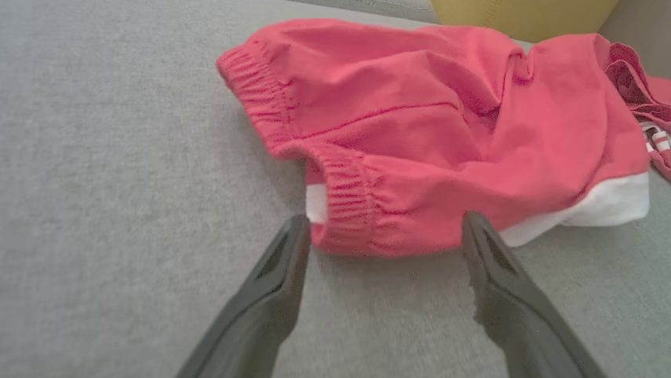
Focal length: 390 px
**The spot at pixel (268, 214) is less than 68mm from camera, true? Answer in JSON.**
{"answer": false}

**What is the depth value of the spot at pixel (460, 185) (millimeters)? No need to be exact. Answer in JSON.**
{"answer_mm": 134}

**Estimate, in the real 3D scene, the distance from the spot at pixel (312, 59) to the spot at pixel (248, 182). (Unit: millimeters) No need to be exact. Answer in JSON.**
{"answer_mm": 59}

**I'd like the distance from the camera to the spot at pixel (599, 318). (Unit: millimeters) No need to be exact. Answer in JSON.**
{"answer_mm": 174}

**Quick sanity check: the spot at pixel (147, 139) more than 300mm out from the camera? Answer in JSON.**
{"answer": false}

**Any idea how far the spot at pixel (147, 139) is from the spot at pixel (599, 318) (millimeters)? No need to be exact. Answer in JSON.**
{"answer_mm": 224}

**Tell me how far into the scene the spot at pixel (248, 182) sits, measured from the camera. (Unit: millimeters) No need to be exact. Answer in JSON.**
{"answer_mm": 171}

